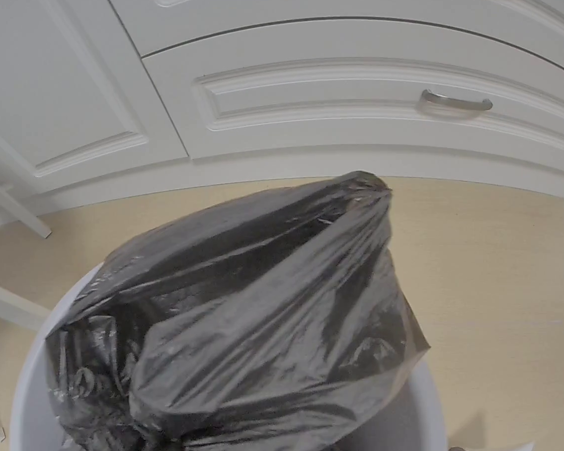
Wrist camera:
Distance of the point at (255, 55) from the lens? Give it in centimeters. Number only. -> 29.9
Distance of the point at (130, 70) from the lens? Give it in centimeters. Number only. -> 28.6
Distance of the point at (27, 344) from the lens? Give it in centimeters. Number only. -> 30.7
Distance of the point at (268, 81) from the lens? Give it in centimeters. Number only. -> 32.8
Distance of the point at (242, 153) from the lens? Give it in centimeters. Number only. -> 43.0
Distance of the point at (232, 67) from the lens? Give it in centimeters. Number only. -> 30.9
